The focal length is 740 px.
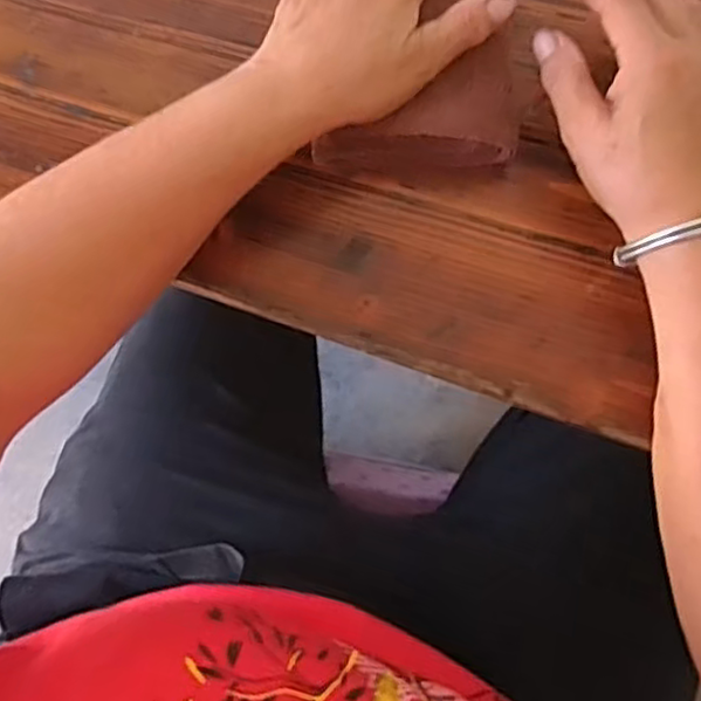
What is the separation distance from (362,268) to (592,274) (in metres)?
0.115

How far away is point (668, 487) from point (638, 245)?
4.09 inches

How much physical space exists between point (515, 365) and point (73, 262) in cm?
20.8

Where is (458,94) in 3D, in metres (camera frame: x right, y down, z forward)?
(0.054, -0.128, 0.349)

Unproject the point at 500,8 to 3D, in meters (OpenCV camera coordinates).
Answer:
(0.074, -0.167, 0.336)

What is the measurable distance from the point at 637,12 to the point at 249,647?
304 millimetres

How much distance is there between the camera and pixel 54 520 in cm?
55.1

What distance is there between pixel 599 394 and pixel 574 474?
217 mm

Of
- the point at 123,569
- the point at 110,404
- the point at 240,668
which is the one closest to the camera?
the point at 240,668

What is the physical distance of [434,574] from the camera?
23.46 inches

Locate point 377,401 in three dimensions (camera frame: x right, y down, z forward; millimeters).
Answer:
(40, 62, 1125)

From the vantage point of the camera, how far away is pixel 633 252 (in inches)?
12.81

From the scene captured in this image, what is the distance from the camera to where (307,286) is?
380 mm

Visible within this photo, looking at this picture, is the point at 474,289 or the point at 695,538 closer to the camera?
the point at 695,538

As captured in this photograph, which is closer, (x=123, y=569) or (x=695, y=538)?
(x=695, y=538)

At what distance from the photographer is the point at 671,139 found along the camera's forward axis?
29.9 cm

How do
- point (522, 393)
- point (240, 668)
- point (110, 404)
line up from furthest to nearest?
point (110, 404) > point (522, 393) > point (240, 668)

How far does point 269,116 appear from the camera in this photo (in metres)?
0.318

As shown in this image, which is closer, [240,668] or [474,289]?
[240,668]

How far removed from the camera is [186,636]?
0.961 ft

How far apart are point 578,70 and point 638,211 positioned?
2.80 inches

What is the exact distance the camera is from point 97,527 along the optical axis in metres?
0.524

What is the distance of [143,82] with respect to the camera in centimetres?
39.8
